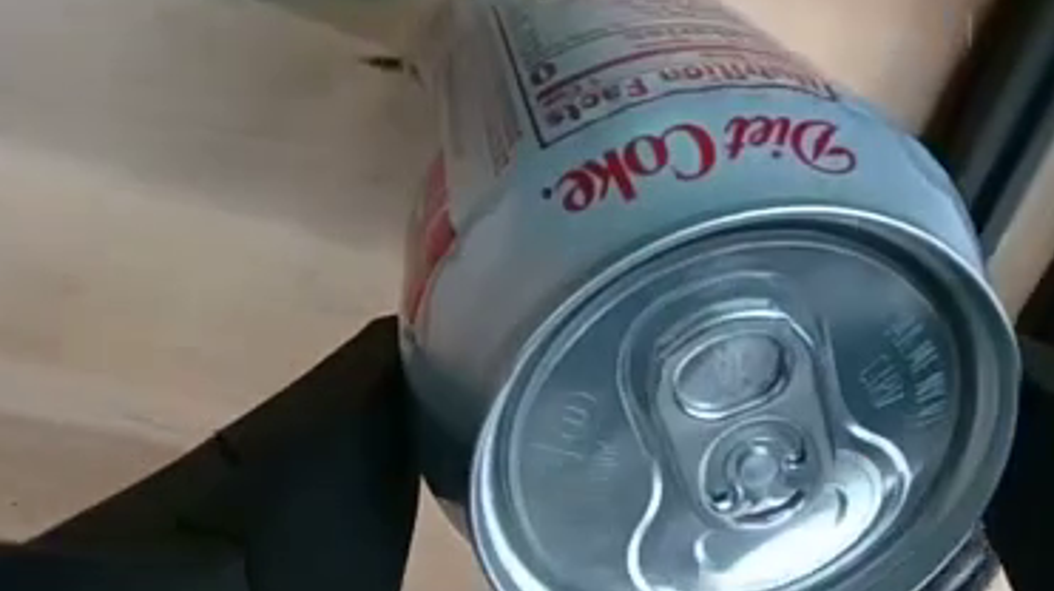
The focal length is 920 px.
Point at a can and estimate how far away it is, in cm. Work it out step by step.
Pixel: (711, 350)
Edges: (406, 292), (1012, 335)
Size in pixels = sqrt((1012 - 406)^2 + (335 - 292)^2) = 608 px
Physical size: about 5.8 cm
Depth = focal length * physical size / size in pixels = 920 * 5.8 / 608 = 8.8 cm
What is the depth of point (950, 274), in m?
0.083
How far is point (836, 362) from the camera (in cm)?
8.7
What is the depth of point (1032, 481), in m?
0.088
